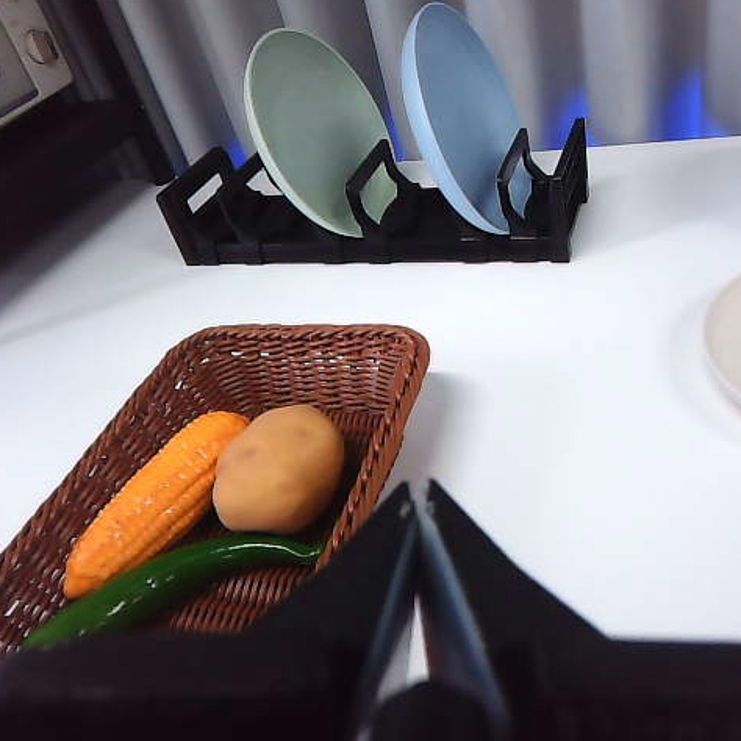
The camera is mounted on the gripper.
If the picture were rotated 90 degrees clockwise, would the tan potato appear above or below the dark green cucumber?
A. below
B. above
A
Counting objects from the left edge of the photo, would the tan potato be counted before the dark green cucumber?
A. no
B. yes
A
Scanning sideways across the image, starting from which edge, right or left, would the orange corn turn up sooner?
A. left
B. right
A
